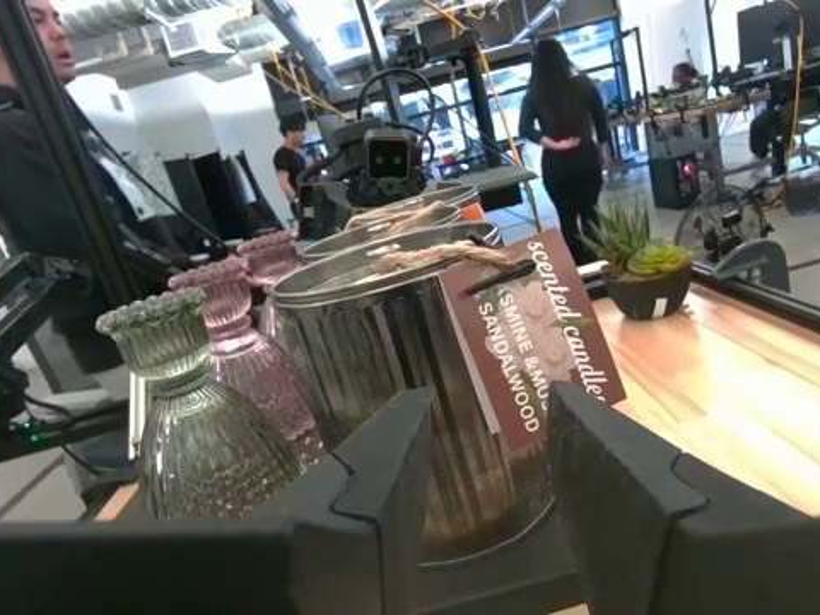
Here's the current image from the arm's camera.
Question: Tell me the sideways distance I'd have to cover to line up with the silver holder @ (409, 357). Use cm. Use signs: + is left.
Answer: 2.0

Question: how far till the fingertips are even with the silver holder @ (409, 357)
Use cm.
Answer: 6.2

